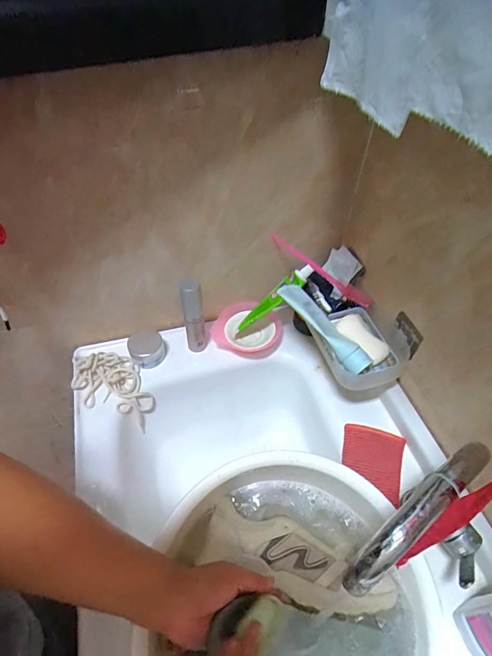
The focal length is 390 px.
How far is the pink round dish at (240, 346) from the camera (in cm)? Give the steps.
Edge pixels: (210, 329), (282, 329)
Actual size ≈ 13.0 cm
Size in pixels = 282 − 210 = 72 px
Distance = focal length × actual size / size in pixels = 390 × 13.0 / 72 = 70.4 cm
